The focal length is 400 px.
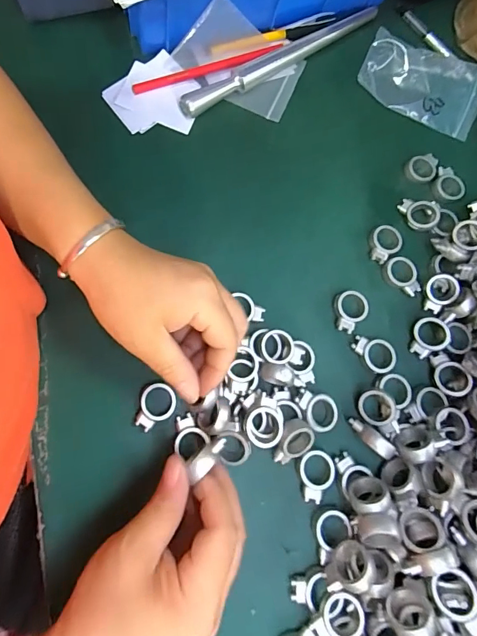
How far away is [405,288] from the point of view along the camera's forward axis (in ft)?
1.171

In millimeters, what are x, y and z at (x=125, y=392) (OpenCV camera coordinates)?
(-87, 48, 314)

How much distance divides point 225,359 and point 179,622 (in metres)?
0.128

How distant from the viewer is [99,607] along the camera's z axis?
9.29 inches

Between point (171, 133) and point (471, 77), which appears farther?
point (471, 77)

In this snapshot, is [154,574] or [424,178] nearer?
[154,574]

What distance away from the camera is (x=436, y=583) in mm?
310

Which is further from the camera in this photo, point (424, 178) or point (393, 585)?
point (424, 178)

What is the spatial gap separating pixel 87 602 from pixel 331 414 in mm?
190

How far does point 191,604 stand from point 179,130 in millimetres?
333

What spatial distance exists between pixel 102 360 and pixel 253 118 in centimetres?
25.6

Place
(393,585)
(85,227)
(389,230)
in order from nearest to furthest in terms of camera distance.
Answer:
1. (85,227)
2. (393,585)
3. (389,230)

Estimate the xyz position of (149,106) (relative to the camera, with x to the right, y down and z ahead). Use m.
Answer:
(-0.085, -0.202, 0.335)

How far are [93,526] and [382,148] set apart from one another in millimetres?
391

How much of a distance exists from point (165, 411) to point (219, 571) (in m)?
0.101

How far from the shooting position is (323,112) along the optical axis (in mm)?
368

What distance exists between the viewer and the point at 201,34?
1.073 feet

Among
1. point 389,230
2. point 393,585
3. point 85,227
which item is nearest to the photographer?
point 85,227

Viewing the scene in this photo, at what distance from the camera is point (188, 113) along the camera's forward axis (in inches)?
13.20

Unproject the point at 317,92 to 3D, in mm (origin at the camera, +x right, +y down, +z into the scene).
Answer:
(77, -229, 368)

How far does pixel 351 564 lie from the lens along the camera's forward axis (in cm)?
32.3

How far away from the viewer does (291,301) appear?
0.344 m

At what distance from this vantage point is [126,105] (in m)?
0.331
